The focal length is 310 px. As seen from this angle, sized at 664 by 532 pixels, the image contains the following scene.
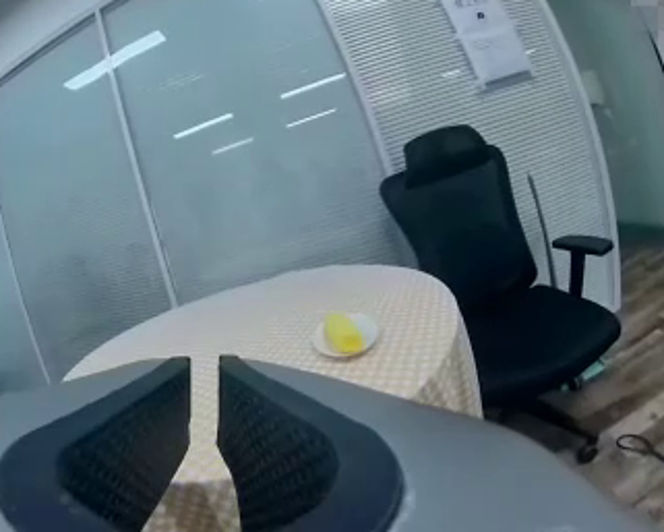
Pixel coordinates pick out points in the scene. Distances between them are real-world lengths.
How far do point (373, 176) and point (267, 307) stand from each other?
0.722 metres

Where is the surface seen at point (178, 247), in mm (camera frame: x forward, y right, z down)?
(1307, -681, -70)

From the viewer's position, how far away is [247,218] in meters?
1.310

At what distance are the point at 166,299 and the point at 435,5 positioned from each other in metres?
1.845

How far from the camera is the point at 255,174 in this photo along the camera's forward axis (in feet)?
4.168

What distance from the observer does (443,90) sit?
1272 mm

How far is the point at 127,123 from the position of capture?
1.137 m

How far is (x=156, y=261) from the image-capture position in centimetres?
130.5

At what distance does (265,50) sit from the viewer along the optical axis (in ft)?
3.779

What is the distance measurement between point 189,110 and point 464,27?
1.299m

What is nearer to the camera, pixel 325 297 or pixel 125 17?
pixel 325 297

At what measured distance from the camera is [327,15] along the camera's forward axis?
1.147 meters

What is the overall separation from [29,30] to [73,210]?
1214mm

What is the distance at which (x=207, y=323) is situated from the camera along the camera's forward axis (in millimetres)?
887

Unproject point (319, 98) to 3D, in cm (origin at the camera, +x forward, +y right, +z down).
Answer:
(122.8, -1.5, -69.0)

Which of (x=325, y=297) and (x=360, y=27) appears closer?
(x=325, y=297)

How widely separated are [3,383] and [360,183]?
269.4cm

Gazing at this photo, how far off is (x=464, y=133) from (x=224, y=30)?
1.095m

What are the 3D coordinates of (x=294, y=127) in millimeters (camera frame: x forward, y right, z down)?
(1245, -129, -575)

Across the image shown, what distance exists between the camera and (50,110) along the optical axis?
3.448ft

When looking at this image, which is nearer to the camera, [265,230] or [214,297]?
[214,297]
